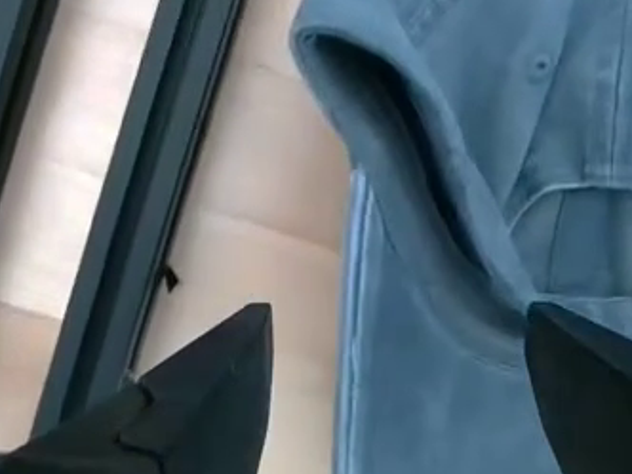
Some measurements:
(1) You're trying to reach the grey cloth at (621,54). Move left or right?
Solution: Should be right.
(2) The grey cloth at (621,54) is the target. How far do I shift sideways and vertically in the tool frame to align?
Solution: Shift 2.8 inches to the right and 1.5 inches up.
